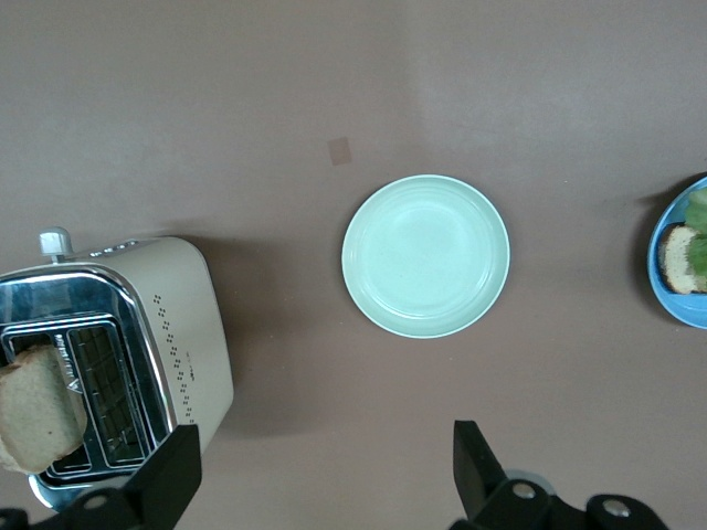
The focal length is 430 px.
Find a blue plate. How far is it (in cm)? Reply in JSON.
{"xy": [688, 308], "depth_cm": 53.0}
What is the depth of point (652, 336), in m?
0.55
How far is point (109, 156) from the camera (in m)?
0.51
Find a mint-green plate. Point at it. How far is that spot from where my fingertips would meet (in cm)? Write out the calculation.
Where the fingertips would meet: at (330, 431), depth ≈ 16.4 cm
Mint-green plate: at (425, 256), depth ≈ 52.5 cm
Ahead = object depth - fingertip depth = 52.5 - 16.4 = 36.1 cm
Right of the fingertips ≈ 9.5 cm
Down from the fingertips ≈ -7.8 cm
Total distance = √(ahead² + right² + down²) = √(36.1² + 9.5² + (-7.8)²) = 38.1 cm
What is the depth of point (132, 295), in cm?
36.4
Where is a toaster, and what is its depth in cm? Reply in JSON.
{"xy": [126, 309], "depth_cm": 36.2}
